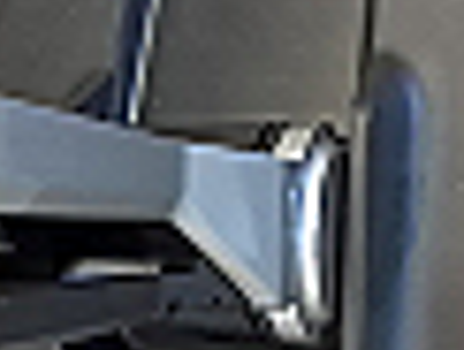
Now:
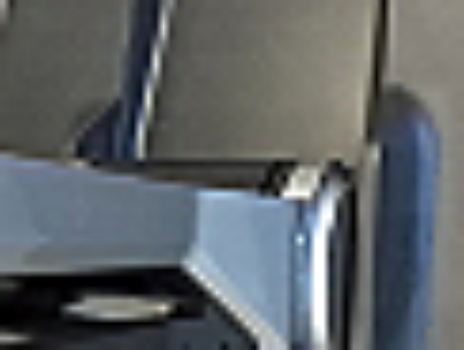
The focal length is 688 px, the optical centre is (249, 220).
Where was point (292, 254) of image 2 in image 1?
[284, 212]
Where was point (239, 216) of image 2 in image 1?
[229, 171]
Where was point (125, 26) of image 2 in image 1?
[118, 2]
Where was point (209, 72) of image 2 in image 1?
[201, 44]
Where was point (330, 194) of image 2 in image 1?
[322, 154]
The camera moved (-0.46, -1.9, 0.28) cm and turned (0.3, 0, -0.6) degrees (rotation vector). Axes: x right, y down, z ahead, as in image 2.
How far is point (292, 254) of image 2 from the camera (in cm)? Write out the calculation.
Match in image 1: (284, 212)
Lens distortion: small
With the camera's turn undone = (284, 212) rotated by (-0.3, 0, 0.6) degrees = (284, 216)
Disparity in y = 216 − 254 = -38 px
Pixels from centre = 216 − 220 = -4 px
Depth = (focal length × move down − pixels from centre × move ahead) ÷ disparity = (688 × (-1.9) − (-4) × 0.28) ÷ (-38) = (-1307.2 − (-1.12)) ÷ (-38) = -1306.08 ÷ (-38) = 34.4 cm
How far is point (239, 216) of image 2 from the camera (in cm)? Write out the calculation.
Match in image 1: (229, 171)
Lens distortion: small
With the camera's turn undone = (229, 171) rotated by (-0.3, 0, 0.6) degrees = (230, 174)
Disparity in y = 174 − 216 = -42 px
Pixels from centre = 174 − 220 = -46 px
Depth = (focal length × move down − pixels from centre × move ahead) ÷ disparity = (688 × (-1.9) − (-46) × 0.28) ÷ (-42) = (-1307.2 − (-12.88)) ÷ (-42) = -1294.32 ÷ (-42) = 30.8 cm
